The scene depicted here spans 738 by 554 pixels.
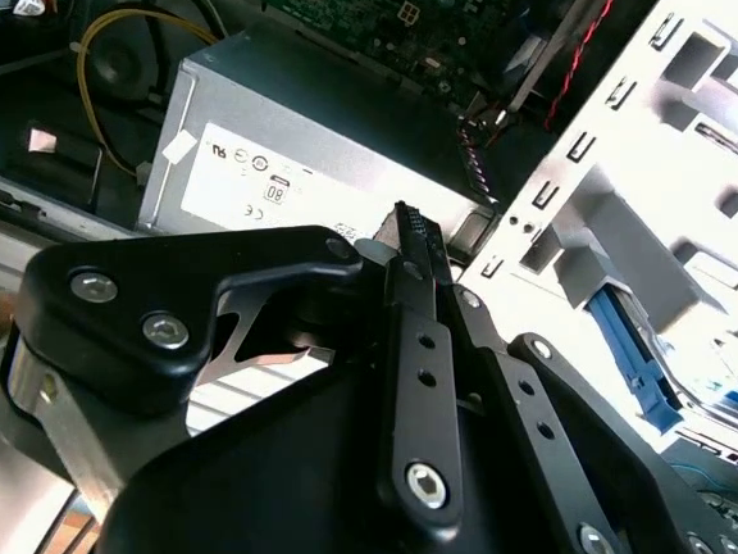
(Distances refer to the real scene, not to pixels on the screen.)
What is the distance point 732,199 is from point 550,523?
391mm

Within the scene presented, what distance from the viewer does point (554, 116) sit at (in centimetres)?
19.1

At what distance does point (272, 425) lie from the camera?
71mm

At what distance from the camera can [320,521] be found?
6.1cm

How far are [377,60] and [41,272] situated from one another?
0.925 ft

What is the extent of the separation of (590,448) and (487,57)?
0.217m

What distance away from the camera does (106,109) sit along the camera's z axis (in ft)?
1.124

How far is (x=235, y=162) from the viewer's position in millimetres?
208

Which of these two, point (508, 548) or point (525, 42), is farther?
point (525, 42)

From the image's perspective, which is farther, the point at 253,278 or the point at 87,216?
the point at 87,216

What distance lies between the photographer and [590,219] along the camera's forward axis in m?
0.377

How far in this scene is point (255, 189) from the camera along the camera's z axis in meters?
0.214

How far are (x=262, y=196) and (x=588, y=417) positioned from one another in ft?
0.524

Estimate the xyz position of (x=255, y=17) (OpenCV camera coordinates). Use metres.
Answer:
(-0.071, -0.163, 0.314)

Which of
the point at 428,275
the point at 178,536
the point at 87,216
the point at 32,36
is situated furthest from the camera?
the point at 32,36

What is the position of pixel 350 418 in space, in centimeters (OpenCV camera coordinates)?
(-0.3, 2.2, 7.8)

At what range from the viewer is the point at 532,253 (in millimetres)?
368

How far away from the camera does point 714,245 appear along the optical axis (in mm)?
382

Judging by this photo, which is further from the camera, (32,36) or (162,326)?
(32,36)

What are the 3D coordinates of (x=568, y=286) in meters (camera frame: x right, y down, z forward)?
(0.155, 0.007, 0.392)

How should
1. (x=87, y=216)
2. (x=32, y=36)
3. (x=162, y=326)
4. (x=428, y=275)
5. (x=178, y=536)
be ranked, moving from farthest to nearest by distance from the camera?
(x=32, y=36), (x=87, y=216), (x=428, y=275), (x=162, y=326), (x=178, y=536)

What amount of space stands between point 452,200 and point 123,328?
163 mm
